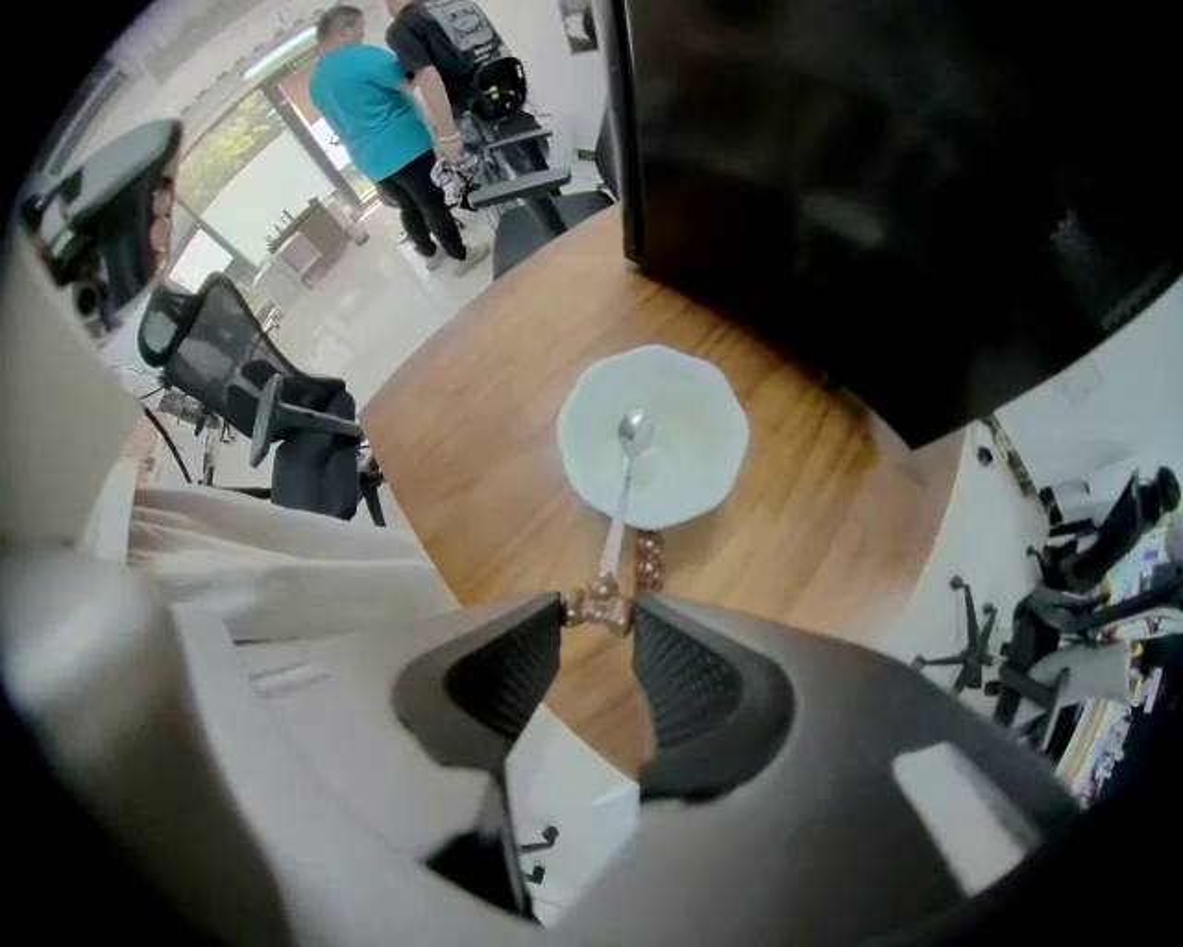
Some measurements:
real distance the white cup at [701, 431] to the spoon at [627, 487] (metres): 0.05
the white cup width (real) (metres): 0.10
